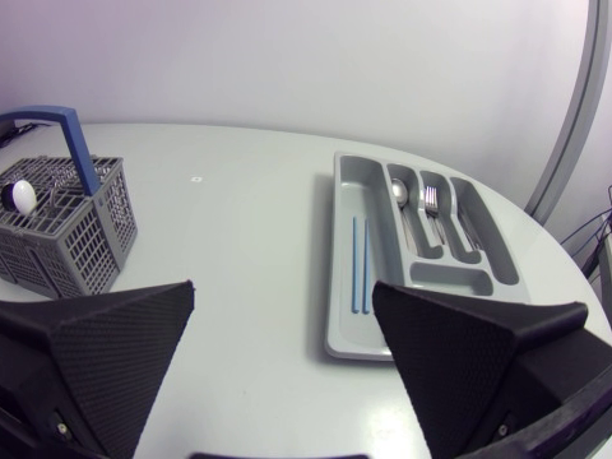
The direct distance between point x=74, y=125 and the fork at x=432, y=203 works out to 0.542m.
Comparing the basket at x=51, y=218 and the fork at x=432, y=203, the smaller distance from the camera belongs to the basket.
From the viewpoint of this photo, the spoon at x=402, y=191 is 0.497m away.
The distance from the basket at x=51, y=218 to the spoon at x=402, y=191 is 0.513m.
Comparing point x=240, y=383 with point x=270, y=151, the object at greater depth is point x=270, y=151.
